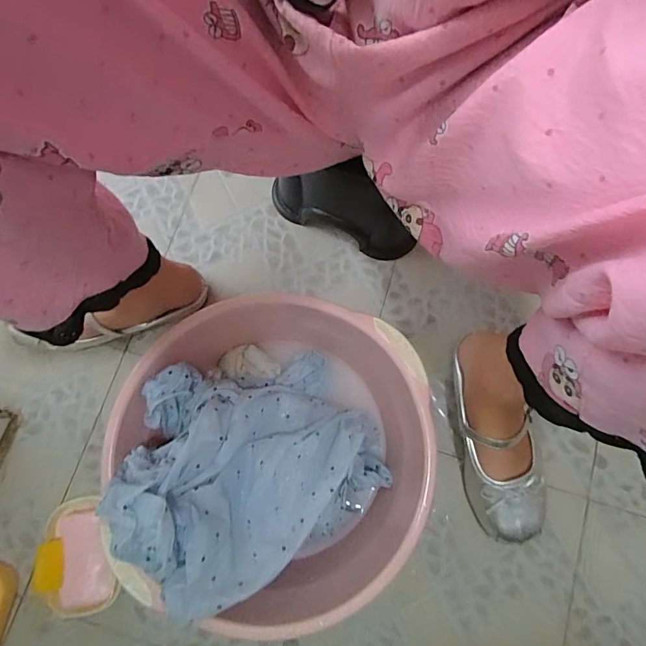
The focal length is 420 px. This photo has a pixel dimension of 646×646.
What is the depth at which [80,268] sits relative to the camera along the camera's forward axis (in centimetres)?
31.5

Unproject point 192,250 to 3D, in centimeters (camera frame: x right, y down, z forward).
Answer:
(-17.8, -9.8, 56.9)

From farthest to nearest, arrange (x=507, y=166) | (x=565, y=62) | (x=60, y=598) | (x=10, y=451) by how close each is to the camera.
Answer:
(x=10, y=451) → (x=60, y=598) → (x=507, y=166) → (x=565, y=62)

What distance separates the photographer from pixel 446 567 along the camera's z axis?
0.49 meters

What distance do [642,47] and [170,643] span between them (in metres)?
0.64

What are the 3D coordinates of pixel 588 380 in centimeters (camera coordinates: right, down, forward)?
(16.5, 3.6, 26.0)

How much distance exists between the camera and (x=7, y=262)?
26.2 cm

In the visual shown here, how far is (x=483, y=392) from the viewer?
1.436 feet

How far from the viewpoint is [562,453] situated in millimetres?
516

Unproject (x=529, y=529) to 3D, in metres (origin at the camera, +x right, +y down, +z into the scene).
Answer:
(0.227, 0.226, 0.460)

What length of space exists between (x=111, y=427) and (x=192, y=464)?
0.09 m

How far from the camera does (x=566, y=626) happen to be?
47.3 cm

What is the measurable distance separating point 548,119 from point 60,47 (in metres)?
0.25

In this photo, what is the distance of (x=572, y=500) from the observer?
0.51 metres

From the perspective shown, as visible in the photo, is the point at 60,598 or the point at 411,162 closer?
the point at 411,162

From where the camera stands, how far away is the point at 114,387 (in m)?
0.53

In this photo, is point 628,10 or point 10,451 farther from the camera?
point 10,451

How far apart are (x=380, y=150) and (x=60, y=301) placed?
0.931 ft

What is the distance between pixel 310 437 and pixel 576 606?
0.37 metres

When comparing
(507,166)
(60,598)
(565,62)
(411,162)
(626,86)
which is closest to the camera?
(626,86)

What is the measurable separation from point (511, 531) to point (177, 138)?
0.50 m

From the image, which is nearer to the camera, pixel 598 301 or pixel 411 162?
pixel 598 301

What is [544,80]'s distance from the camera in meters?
0.23
